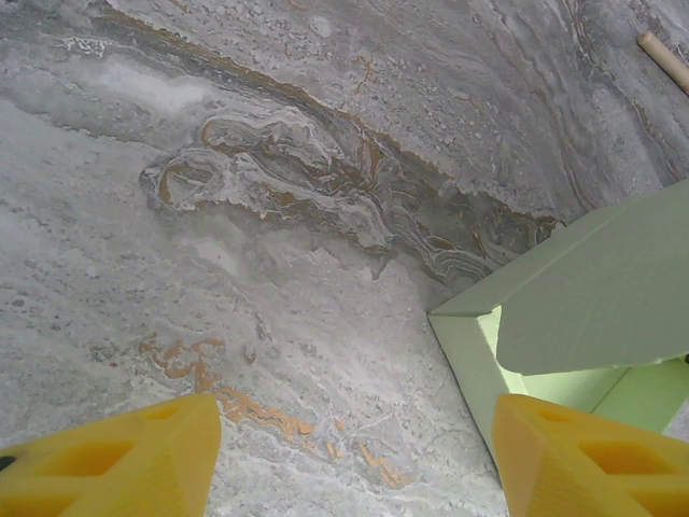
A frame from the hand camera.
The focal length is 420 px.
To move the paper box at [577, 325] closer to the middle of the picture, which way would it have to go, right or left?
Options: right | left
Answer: left
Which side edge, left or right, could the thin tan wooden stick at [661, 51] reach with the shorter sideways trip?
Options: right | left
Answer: right
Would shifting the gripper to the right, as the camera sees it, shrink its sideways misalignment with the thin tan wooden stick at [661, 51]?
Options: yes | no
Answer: yes
